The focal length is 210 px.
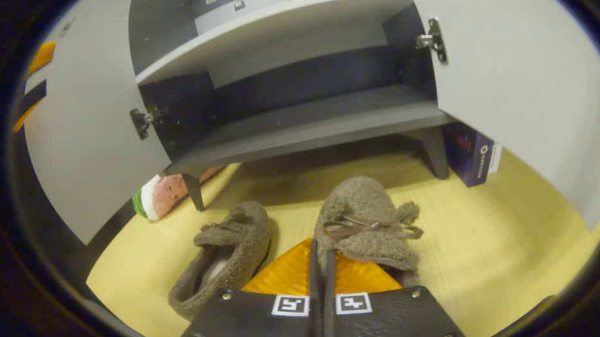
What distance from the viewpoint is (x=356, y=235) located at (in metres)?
0.125

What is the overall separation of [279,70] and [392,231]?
44.8 centimetres

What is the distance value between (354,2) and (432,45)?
112 millimetres

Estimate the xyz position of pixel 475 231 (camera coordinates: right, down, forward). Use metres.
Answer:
(0.198, 0.089, 0.160)

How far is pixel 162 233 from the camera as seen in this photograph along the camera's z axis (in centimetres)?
35.9

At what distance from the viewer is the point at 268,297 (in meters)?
0.069

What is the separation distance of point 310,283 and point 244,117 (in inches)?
18.86

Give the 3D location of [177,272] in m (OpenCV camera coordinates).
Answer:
(-0.208, 0.198, 0.253)

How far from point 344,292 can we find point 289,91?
470 millimetres

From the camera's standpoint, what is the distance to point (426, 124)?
0.202 m

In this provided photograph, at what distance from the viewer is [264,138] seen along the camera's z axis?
0.288 meters

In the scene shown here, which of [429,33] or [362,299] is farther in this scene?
[429,33]

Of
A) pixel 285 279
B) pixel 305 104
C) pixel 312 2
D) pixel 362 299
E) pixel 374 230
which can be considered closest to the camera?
pixel 362 299

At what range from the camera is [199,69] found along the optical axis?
0.382 metres

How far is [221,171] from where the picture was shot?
0.524 m

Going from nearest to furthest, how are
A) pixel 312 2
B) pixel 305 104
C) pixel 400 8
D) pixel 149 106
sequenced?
pixel 312 2
pixel 400 8
pixel 149 106
pixel 305 104

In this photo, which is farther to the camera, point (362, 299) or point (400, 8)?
point (400, 8)

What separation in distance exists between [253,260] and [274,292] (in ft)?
0.416

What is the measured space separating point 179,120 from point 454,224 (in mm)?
497

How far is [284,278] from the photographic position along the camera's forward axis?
0.305ft

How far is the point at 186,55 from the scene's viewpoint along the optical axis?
0.221 metres

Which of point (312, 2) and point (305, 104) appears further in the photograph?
point (305, 104)

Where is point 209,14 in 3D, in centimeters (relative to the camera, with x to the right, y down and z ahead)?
(-28.6, -49.7, 38.7)
